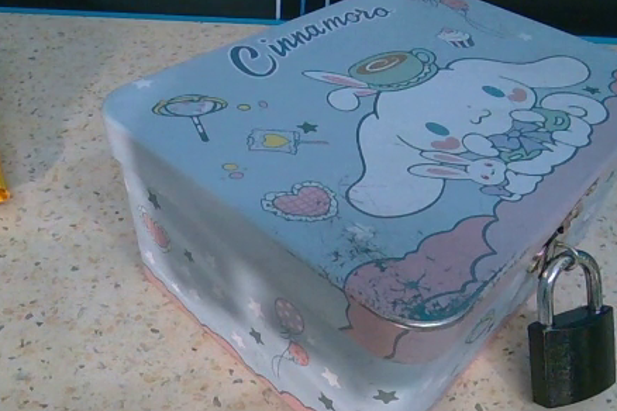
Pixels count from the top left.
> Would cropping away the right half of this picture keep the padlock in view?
no
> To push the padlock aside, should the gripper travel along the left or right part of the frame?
right
